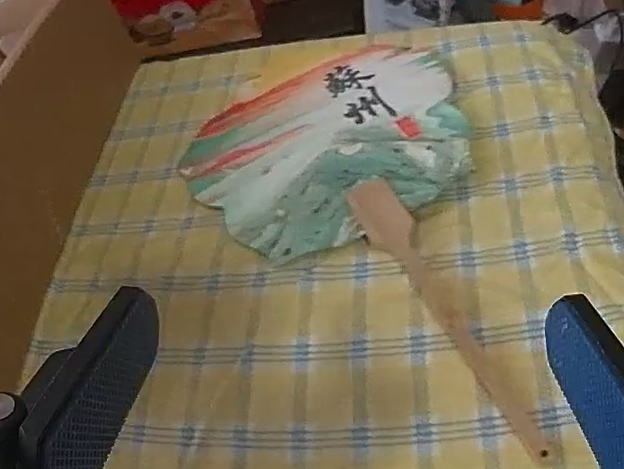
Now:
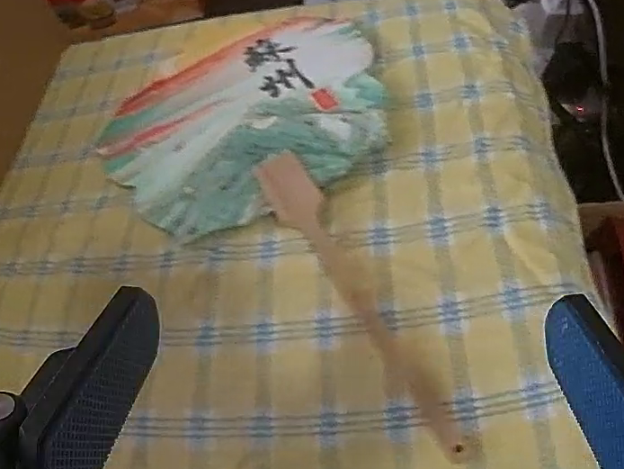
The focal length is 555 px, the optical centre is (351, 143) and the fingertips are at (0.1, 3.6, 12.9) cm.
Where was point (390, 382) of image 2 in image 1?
[479, 394]
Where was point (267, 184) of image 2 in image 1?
[358, 208]
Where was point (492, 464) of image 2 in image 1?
[573, 467]
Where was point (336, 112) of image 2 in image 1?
[421, 140]
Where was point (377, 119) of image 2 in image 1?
[461, 148]
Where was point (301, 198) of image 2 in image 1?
[392, 222]
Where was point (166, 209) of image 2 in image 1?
[258, 231]
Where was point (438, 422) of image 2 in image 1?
[525, 430]
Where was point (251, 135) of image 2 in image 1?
[339, 161]
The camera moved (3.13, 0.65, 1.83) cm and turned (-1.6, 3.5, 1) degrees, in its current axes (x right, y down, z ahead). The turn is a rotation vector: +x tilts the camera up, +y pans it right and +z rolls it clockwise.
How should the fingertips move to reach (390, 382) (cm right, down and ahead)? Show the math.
In image 1: (479, 394)
Lens distortion: too large to triangulate
Depth by eye ≈ 22.5 cm
Right of the camera ≈ 1.7 cm
Down from the camera ≈ 10.4 cm
Offset = (right, down, depth) − fingertips = (1.7, 10.4, 22.5) − (0.1, 3.6, 12.9) = (1.6, 6.8, 9.6) cm
Between the fingers? no
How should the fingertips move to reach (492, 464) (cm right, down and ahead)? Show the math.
In image 1: (573, 467)
Lens distortion: too large to triangulate
Depth by eye ≈ 19.3 cm
Right of the camera ≈ 5.7 cm
Down from the camera ≈ 13.0 cm
Offset = (right, down, depth) − fingertips = (5.7, 13.0, 19.3) − (0.1, 3.6, 12.9) = (5.6, 9.4, 6.4) cm
Between the fingers? no
